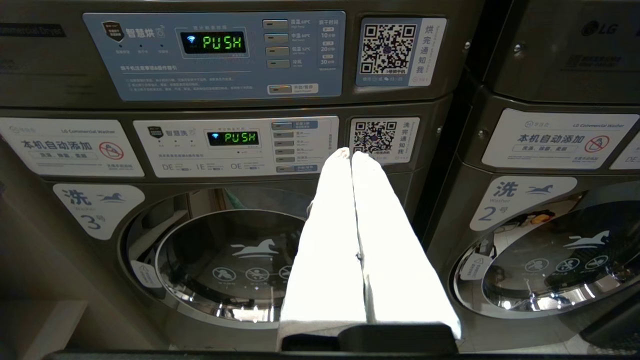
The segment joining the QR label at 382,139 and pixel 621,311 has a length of 1131 mm.
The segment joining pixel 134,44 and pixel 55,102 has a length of 155 mm.
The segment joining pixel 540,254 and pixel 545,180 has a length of 279 mm.
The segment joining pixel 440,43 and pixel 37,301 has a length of 1064 mm.
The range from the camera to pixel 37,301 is 819 mm.
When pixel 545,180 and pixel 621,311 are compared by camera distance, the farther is pixel 621,311.
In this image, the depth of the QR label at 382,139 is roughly 505 mm.
